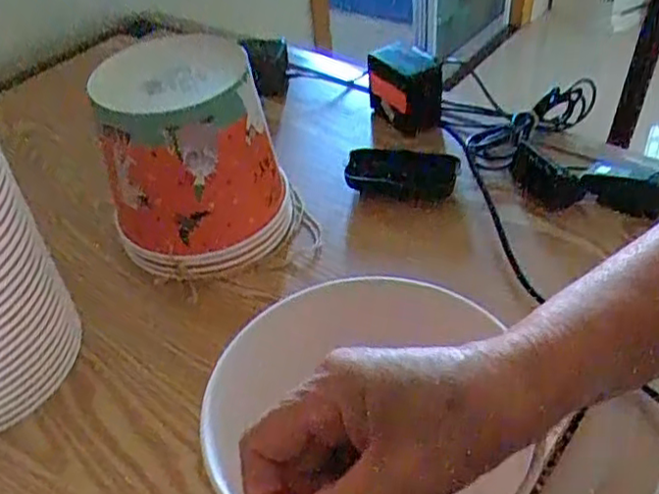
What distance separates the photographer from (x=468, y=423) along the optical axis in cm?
25.6

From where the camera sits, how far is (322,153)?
0.70 m

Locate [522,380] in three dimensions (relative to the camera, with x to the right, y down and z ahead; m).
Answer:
(0.076, 0.053, 0.262)

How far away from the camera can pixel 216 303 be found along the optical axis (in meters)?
0.56

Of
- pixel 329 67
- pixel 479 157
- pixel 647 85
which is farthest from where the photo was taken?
pixel 647 85

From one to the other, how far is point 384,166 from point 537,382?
386mm

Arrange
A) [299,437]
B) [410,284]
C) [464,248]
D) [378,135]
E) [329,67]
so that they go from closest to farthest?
[299,437], [410,284], [464,248], [378,135], [329,67]

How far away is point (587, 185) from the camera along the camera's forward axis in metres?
0.58

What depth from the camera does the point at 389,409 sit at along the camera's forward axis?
0.25m

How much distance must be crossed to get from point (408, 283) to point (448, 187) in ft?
0.87

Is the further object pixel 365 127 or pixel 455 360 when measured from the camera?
pixel 365 127

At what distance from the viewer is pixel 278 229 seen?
1.918ft

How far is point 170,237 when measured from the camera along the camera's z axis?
0.56 meters

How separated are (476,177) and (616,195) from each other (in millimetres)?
123

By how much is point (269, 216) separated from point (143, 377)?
0.562 feet

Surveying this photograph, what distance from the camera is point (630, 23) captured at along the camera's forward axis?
1.93 m

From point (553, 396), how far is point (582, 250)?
1.130 feet

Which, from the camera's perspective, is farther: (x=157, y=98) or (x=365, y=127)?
(x=365, y=127)

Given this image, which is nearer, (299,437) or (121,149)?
(299,437)

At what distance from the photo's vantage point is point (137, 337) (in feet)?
1.78

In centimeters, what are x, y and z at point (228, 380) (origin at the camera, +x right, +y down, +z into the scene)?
(-5.5, 7.2, 35.8)

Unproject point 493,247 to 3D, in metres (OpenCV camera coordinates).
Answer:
(0.144, 0.000, 0.582)
